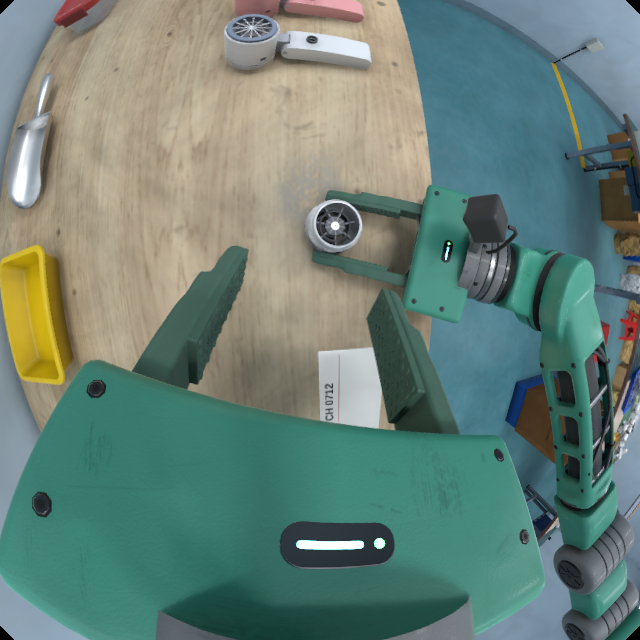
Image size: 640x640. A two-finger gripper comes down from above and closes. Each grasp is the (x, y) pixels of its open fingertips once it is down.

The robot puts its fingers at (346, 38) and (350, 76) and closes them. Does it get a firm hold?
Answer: No

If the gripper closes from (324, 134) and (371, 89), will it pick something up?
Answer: No

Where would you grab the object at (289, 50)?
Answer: [[281, 27], [301, 66]]

